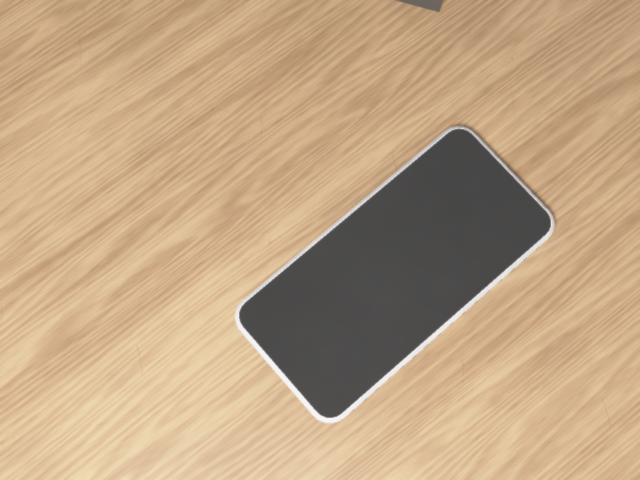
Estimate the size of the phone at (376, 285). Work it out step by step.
Real span ≈ 15.8 cm
Endpoints: (277, 373), (509, 169)
Apparent span = √((509 - 277)² + (373 - 169)²) = 309 px
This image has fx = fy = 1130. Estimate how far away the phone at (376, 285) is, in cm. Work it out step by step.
Distance = focal length × real span / apparent span = 1130 × 15.8 / 309 = 57.8 cm
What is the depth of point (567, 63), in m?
0.605
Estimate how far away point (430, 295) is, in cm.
56.2
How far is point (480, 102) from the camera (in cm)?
59.9
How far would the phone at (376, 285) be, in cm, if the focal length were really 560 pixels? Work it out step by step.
Distance = focal length × real span / apparent span = 560 × 15.8 / 309 = 28.6 cm
